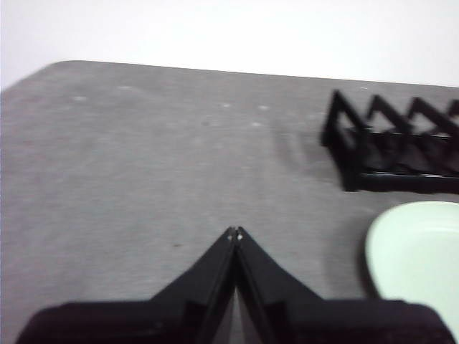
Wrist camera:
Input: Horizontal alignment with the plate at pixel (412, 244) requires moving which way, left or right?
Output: My answer: right.
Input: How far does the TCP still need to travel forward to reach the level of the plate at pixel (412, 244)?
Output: It's 5.5 inches.
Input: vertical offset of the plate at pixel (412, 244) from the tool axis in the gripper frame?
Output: The gripper should go 3.7 inches down.
